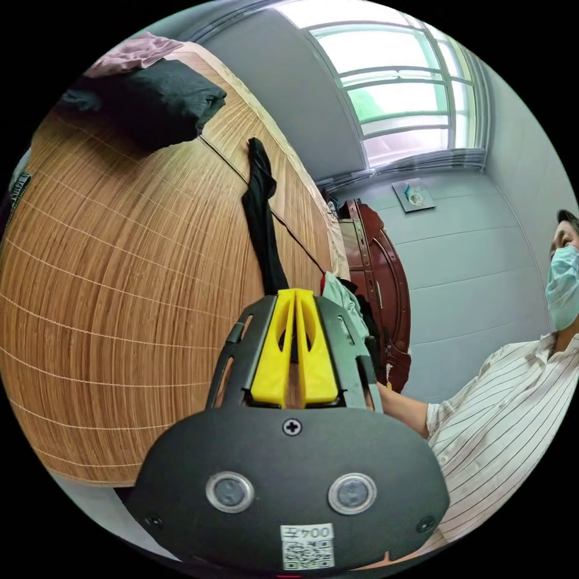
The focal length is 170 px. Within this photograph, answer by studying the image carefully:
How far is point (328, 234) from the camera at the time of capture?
66.37 inches

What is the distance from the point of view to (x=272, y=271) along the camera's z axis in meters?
0.586

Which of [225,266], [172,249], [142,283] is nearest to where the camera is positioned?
[142,283]

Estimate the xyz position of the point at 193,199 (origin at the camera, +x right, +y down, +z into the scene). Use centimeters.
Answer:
(-25.1, -23.9, 34.7)

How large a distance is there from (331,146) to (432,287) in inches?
90.13

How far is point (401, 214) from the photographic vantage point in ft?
6.699

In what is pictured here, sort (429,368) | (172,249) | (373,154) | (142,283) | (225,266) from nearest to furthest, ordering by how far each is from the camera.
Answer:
(142,283)
(172,249)
(225,266)
(429,368)
(373,154)

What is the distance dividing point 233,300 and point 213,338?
118 mm

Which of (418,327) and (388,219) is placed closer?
(418,327)

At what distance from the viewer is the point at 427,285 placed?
1.674 m

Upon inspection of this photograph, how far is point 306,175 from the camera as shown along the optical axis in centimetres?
140.1

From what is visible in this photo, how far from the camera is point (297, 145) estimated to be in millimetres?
1779

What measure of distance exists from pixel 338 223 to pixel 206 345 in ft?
7.421

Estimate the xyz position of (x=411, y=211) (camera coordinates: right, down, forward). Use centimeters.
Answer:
(174.5, -121.5, 196.1)

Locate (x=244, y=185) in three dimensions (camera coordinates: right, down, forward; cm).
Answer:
(-17.8, -40.2, 54.1)

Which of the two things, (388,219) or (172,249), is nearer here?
(172,249)

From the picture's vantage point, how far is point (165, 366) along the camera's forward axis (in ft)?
0.801

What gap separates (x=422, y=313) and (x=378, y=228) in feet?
4.176

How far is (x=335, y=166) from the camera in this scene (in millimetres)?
2144

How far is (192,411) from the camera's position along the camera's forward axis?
0.259 m

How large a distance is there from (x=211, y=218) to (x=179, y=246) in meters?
0.136

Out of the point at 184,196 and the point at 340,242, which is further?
the point at 340,242

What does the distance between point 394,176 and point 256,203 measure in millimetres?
2860
